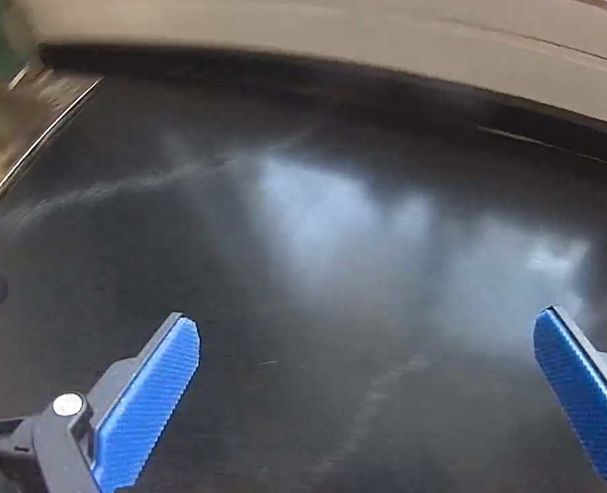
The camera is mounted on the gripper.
Input: Estimate how far from the lens the spot at 66,299 is. Tell me briefly.
Output: Depth: 37.3 cm.
Input: Estimate how far from the lens the spot at 149,475 is. Tell me briefly.
Output: Depth: 27.5 cm.
Input: Estimate how far from the lens the spot at 343,95 is. Tell me briefly.
Output: Depth: 46.3 cm.
